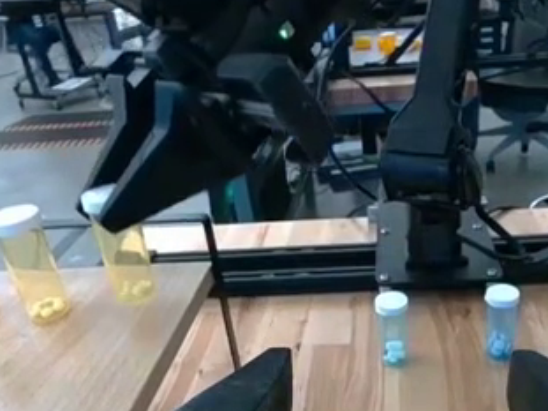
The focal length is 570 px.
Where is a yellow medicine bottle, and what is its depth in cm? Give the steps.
Location: (13, 226)
Endpoints: (7, 209), (60, 316)
Size in pixels = sqrt((60 - 7)**2 + (316 - 209)**2) = 119 px
Actual size ~ 6.3 cm
Distance from the camera = focal length * actual size / size in pixels = 570 * 6.3 / 119 = 30.2 cm
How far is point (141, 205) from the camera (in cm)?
27.9
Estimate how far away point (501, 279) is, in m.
0.566
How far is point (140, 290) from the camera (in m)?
0.325
